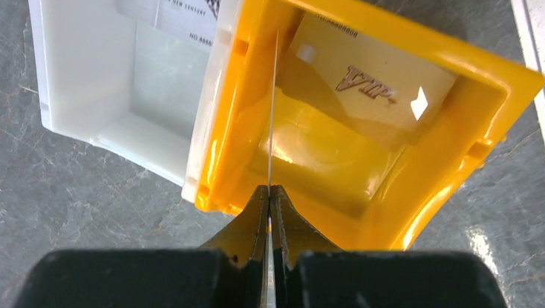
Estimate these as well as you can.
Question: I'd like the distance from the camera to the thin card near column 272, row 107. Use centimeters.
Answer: 23.1cm from the camera.

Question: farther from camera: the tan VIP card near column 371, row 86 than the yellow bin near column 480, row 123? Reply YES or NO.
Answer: YES

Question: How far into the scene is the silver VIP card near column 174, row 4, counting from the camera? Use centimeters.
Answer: About 19.9cm from the camera.

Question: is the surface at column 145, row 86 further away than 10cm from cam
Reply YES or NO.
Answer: YES

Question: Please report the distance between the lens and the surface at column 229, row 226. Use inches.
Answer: 3.7in, roughly.

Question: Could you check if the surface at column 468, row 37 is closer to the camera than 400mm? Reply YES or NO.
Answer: YES

